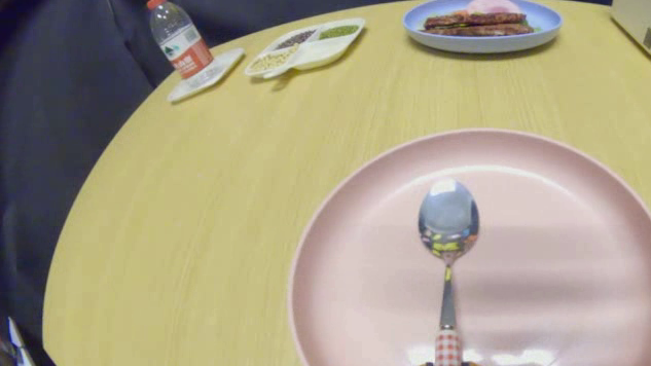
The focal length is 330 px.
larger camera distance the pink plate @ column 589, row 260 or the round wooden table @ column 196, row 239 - the round wooden table
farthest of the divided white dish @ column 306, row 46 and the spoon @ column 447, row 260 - the divided white dish
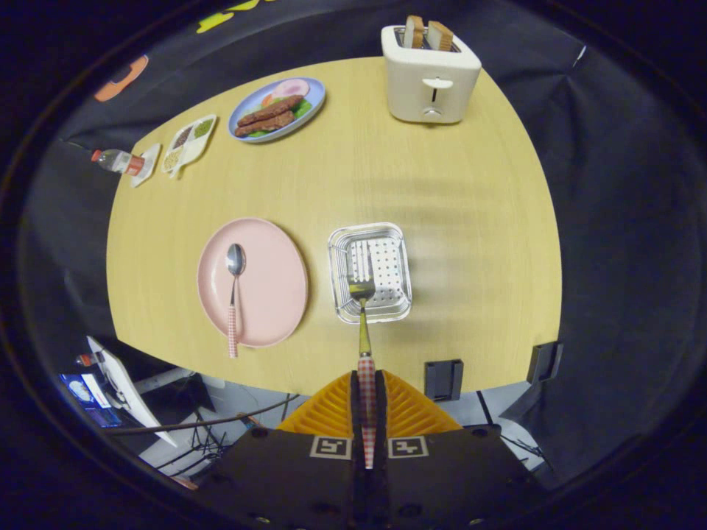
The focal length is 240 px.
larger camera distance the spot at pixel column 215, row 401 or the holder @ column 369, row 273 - the spot at pixel column 215, row 401
